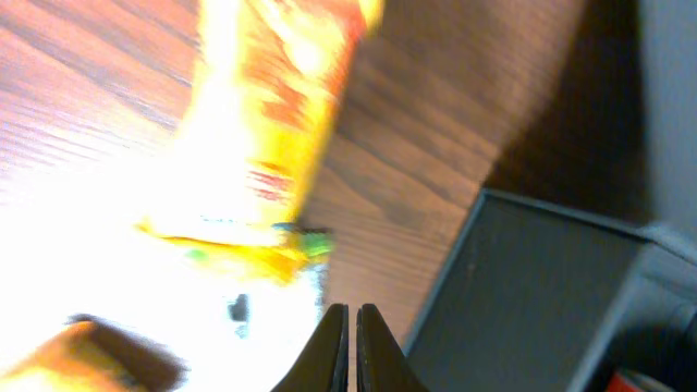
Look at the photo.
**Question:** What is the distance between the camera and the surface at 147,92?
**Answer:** 5.3 inches.

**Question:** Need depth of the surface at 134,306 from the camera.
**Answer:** 5.9 inches.

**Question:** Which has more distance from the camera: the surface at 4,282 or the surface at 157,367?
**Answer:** The surface at 157,367.

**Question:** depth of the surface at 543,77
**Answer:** 7.1 inches.

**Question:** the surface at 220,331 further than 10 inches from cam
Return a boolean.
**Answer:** False

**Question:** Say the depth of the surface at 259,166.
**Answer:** 4.9 inches.

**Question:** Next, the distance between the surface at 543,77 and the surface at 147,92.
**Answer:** 7.2 inches.

